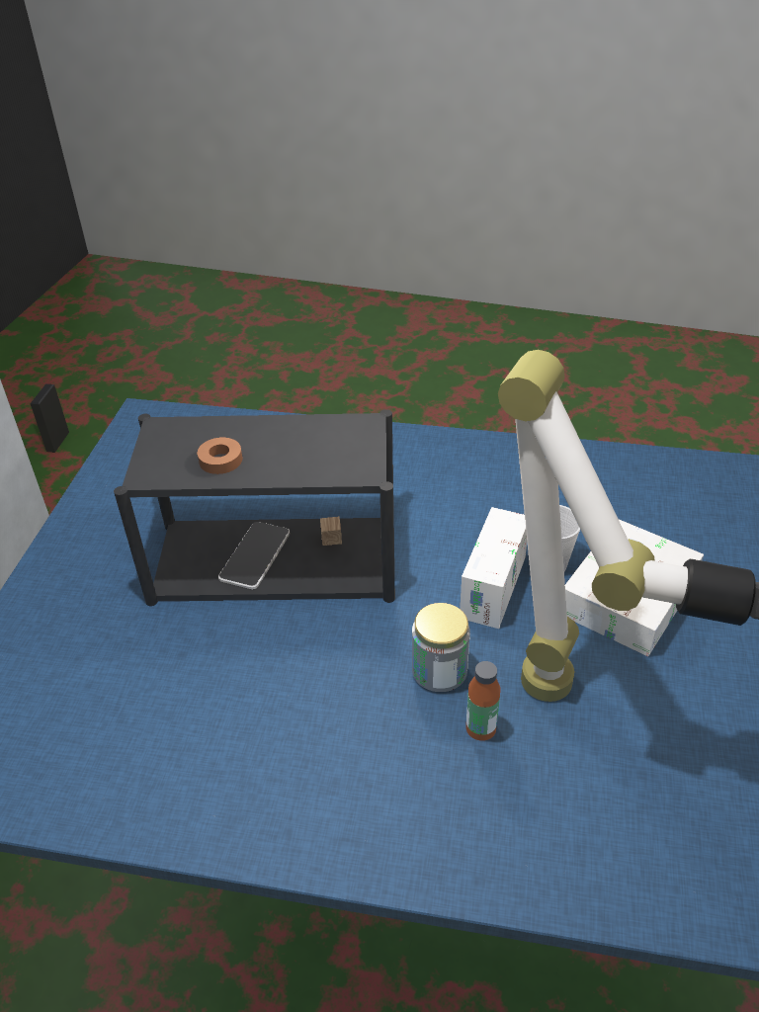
* **the box seen at 493,567 to point 626,263 dist:** 8 feet
* **point 355,580 or the jar seen at 440,647 farther away:** Point 355,580
* **point 426,676 z-depth:** 4 feet
* **the jar seen at 440,647 to point 288,37 dist:** 10 feet
* **point 426,676 ↔ point 163,505 distance:** 2 feet
* **farther of point 288,37 and the bottle seen at 483,702:** Point 288,37
* **distance camera to the box seen at 493,567:** 5 feet
* **point 163,505 distance from lens:** 5 feet
